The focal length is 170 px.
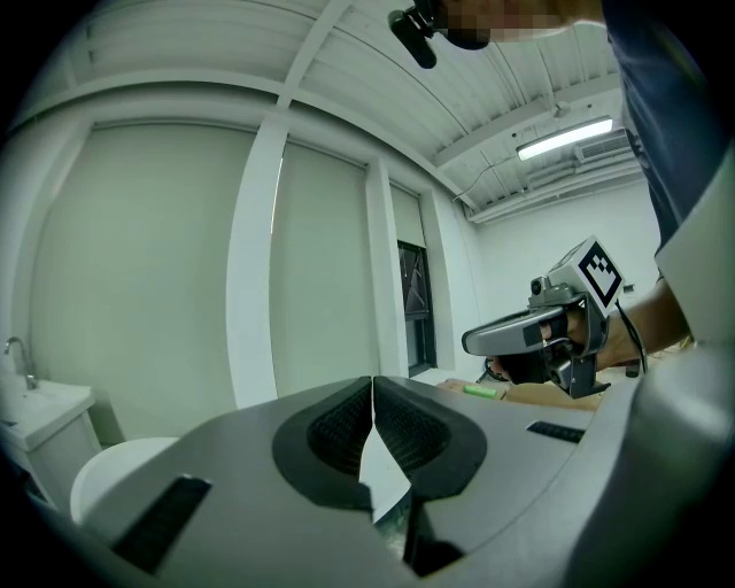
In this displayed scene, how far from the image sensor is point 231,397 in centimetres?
62.7

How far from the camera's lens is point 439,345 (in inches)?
64.17

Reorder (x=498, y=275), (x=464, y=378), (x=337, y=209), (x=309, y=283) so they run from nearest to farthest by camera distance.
(x=309, y=283)
(x=337, y=209)
(x=464, y=378)
(x=498, y=275)

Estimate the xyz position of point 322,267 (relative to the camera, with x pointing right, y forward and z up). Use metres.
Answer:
(-0.267, 1.024, 0.172)

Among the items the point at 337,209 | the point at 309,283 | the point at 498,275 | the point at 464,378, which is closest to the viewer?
the point at 309,283

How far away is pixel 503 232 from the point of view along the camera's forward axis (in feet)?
6.726

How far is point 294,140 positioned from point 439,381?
7.231ft

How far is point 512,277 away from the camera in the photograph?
199.6 cm

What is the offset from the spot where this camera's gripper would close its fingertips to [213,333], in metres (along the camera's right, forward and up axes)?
(-0.703, 0.515, -0.122)

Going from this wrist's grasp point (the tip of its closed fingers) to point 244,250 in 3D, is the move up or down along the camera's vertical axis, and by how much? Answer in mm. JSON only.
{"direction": "up", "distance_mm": 250}

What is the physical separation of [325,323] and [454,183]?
2.026 m

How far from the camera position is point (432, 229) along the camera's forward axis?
1649mm

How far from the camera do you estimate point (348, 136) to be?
1.019 m

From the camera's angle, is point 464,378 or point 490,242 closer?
point 464,378

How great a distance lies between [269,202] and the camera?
73.7 cm

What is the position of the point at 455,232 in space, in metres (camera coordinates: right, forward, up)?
(1.032, 1.801, 0.727)

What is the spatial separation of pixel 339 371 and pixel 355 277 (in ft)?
2.058

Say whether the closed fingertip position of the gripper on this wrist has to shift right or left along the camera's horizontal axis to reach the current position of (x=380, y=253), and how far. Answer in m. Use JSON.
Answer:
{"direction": "right", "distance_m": 0.097}

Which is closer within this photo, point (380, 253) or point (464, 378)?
point (380, 253)

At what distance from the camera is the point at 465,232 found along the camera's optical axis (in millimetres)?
2000

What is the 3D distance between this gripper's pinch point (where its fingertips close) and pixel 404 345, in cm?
110.9

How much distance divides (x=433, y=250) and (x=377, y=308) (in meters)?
0.914

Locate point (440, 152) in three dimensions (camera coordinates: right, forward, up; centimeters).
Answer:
(75.2, 137.0, 145.0)

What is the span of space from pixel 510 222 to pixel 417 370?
2435 mm

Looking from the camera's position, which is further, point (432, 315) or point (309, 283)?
point (432, 315)

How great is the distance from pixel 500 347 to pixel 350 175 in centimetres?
149.9

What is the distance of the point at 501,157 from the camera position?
1299 mm
